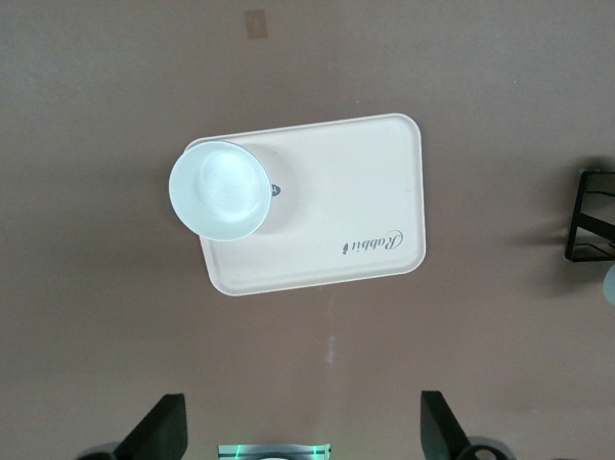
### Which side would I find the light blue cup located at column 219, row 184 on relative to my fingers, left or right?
That's left.

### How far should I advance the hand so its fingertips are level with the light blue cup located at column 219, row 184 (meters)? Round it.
Approx. 0.35 meters.

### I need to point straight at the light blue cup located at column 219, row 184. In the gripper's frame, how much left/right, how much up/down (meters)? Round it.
The gripper should go 0.13 meters to the left and 0.12 meters up.

